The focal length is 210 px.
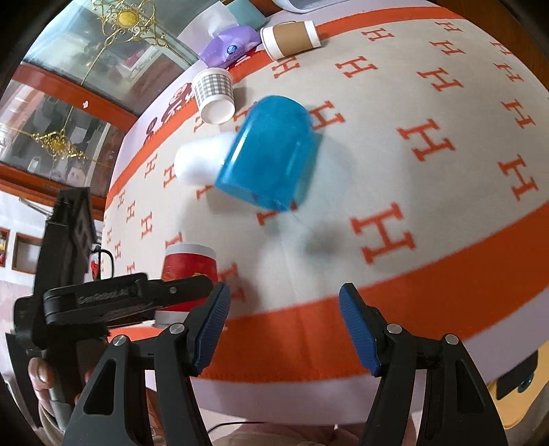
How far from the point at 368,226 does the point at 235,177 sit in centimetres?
12.5

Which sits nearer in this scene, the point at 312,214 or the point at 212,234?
the point at 312,214

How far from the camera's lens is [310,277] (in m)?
0.199

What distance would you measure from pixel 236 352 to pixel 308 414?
0.113 m

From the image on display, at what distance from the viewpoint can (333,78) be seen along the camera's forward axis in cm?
23.1

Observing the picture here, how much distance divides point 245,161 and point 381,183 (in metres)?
0.127

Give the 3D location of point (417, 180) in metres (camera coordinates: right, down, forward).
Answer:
(0.127, -0.052, 0.167)

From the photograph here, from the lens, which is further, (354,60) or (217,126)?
(217,126)

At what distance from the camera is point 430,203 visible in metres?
0.158

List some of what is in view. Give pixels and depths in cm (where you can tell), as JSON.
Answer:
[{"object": "blue translucent cup", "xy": [271, 154], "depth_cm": 17.6}, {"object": "checked paper cup", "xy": [214, 92], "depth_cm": 25.8}, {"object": "glass cabinet", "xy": [68, 103]}, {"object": "white cup", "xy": [200, 159], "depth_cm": 22.5}, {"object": "purple tissue pack", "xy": [229, 46]}]

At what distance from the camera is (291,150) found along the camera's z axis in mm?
187

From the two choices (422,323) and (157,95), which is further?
(157,95)

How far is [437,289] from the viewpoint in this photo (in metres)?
0.143

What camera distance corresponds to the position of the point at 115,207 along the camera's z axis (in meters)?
0.497

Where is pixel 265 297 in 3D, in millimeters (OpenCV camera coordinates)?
(-19, 65, 215)

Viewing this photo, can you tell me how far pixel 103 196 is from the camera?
1.038m

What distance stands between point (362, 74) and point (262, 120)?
0.175 meters

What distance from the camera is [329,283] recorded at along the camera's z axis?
0.189 m
